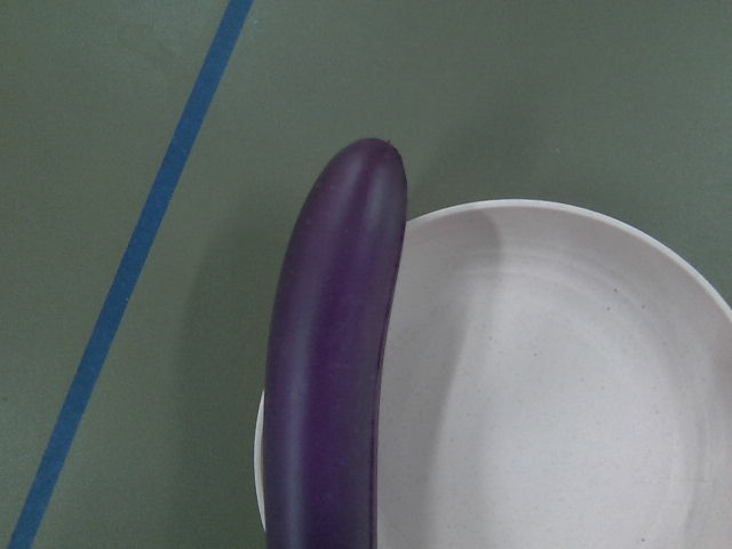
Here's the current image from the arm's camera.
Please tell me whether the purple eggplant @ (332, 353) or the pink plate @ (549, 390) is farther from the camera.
the pink plate
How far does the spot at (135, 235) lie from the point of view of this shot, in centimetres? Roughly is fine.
24 centimetres
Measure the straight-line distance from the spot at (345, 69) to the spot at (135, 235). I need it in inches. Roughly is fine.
5 inches
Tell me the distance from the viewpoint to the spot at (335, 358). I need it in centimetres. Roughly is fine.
17 centimetres
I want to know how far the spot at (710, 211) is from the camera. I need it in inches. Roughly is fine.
9 inches
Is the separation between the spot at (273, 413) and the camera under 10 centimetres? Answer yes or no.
no
